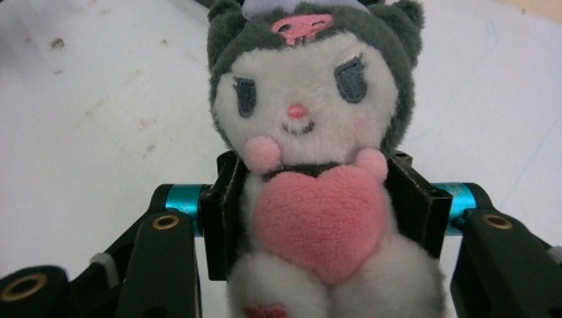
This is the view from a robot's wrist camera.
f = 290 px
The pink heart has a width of 30 mm.
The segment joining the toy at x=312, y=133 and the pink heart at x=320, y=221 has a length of 24 mm.
